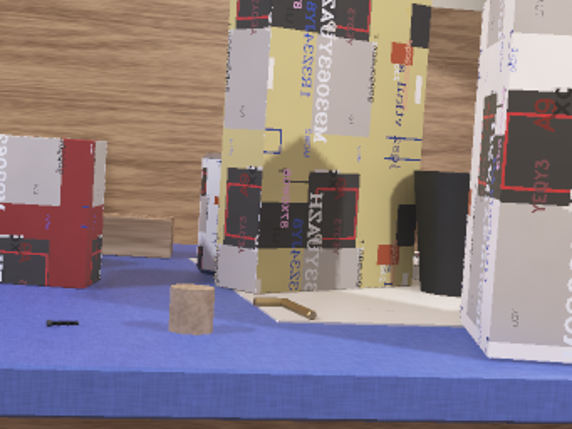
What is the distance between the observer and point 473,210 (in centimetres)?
83.6

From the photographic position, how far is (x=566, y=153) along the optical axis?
713 millimetres

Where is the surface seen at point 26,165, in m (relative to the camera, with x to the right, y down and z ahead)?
(-0.205, -0.039, 0.932)

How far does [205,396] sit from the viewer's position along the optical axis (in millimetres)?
641

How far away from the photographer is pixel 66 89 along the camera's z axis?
150.9 centimetres

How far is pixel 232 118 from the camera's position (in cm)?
98.1

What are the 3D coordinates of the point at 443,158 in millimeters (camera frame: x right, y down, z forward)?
(214, -76, 1627)

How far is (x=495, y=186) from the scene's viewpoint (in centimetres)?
73.8

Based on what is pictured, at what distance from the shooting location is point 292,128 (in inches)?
38.22

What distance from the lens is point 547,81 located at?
711 mm
